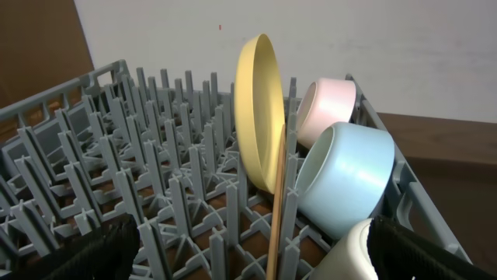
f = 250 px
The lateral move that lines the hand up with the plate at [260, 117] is 14 millimetres to the right.
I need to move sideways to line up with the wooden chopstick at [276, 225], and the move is 27 millimetres to the right.
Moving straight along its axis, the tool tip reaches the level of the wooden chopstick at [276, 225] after 117 millimetres.
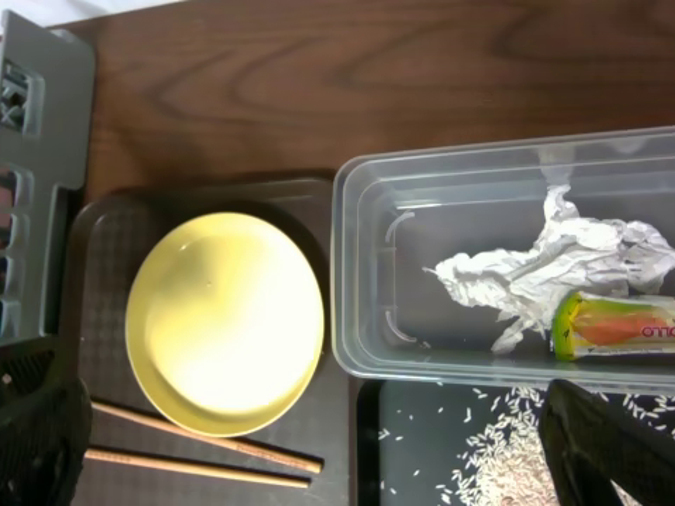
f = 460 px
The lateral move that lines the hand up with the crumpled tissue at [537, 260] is 155 millimetres to the right.
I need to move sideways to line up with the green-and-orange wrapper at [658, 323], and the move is 214 millimetres to the right.
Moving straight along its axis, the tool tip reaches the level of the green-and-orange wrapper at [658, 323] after 165 millimetres.
